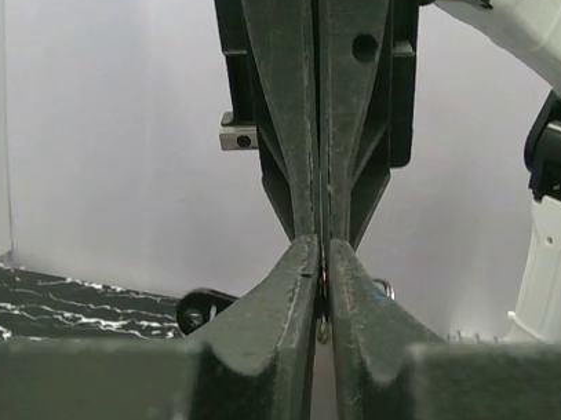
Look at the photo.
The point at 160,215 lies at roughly 87.2 cm from the camera.
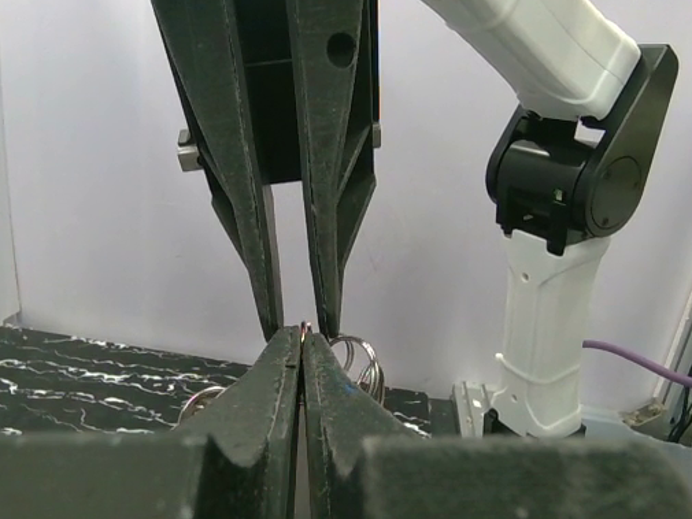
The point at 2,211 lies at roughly 81.5 cm from the camera.
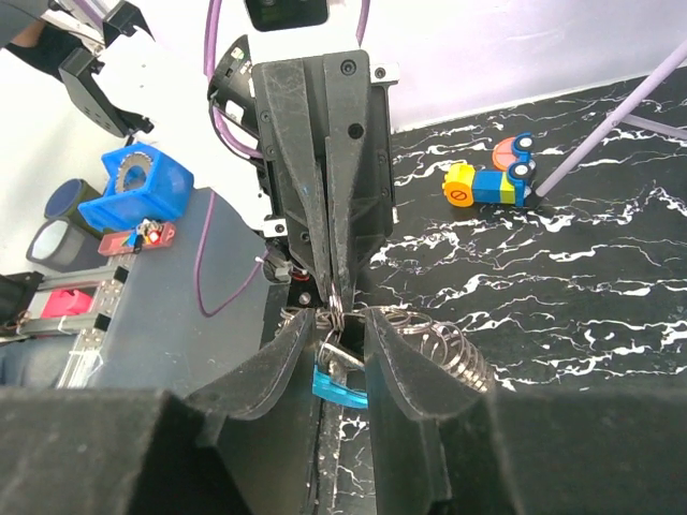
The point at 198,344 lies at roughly 72.3 cm from the camera.
